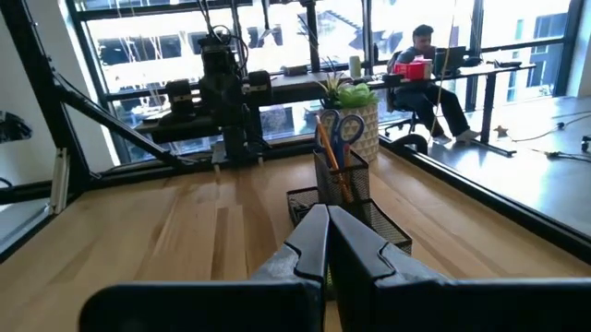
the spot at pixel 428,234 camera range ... 0.395 m
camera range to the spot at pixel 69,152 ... 0.643 m
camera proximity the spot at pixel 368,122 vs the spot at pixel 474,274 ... the spot at pixel 474,274
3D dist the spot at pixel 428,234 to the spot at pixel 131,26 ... 3.496 m
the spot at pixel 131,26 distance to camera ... 2.960 m
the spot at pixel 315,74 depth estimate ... 1.379 m
